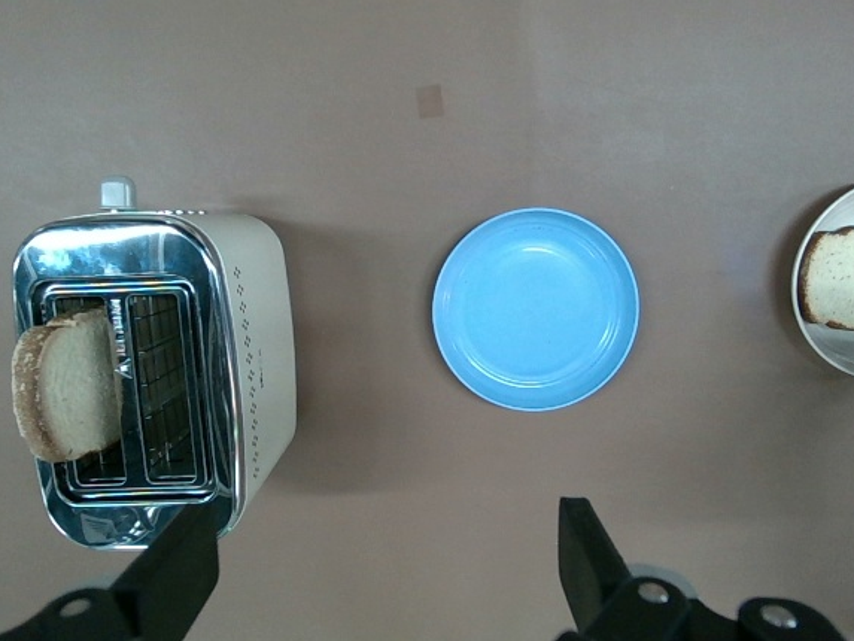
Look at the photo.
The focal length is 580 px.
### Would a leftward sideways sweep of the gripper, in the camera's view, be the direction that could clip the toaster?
Yes.

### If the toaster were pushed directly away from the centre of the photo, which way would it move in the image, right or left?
Left.

